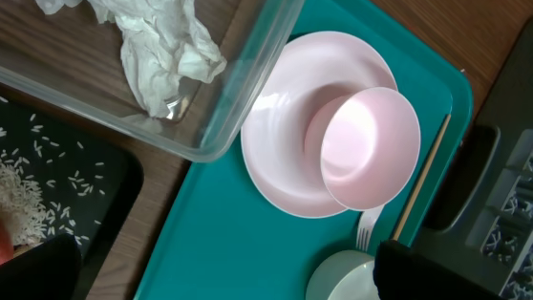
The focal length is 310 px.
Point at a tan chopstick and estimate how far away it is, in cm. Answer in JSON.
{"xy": [447, 119], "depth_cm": 38.5}
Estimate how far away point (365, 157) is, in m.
0.347
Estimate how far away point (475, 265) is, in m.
0.345
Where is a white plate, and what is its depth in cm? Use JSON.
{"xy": [330, 65], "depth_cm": 31.7}
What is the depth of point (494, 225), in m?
0.348
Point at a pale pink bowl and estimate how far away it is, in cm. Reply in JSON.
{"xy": [364, 129], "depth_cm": 34.2}
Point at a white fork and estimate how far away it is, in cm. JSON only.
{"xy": [364, 229], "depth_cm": 36.5}
